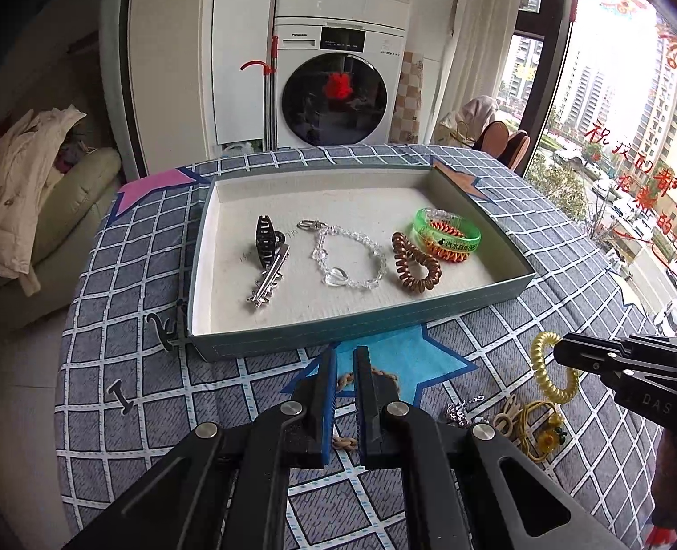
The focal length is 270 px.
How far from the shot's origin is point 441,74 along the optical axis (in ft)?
3.974

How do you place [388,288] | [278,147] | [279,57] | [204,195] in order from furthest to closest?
[278,147] > [279,57] > [204,195] > [388,288]

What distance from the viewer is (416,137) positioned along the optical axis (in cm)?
137.1

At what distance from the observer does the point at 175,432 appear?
0.134m

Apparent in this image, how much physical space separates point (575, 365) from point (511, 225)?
0.854 ft

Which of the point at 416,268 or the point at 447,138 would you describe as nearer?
the point at 416,268

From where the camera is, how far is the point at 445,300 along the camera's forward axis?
18.9cm

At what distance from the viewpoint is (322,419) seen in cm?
6.8

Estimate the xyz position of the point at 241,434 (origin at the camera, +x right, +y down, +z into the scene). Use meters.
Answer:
(-0.027, 0.043, 0.063)

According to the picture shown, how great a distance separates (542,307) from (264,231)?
28.5 cm

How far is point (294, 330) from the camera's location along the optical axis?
6.44 inches

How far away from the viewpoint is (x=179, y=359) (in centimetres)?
16.7

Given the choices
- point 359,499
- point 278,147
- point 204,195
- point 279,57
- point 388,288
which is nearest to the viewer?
point 359,499

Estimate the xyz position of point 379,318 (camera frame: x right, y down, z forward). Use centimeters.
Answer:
(2.7, 2.9, 18.0)

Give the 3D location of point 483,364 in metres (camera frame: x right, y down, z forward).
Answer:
(0.113, 0.069, 0.185)

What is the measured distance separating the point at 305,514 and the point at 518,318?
0.779 ft

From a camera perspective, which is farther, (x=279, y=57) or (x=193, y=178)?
(x=279, y=57)

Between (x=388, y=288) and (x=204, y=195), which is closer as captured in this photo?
(x=388, y=288)

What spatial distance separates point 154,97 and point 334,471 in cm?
106.8

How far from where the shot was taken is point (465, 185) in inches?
15.75

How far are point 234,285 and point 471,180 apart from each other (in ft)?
1.350

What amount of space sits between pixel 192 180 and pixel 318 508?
1.336 feet

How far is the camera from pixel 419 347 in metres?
0.194
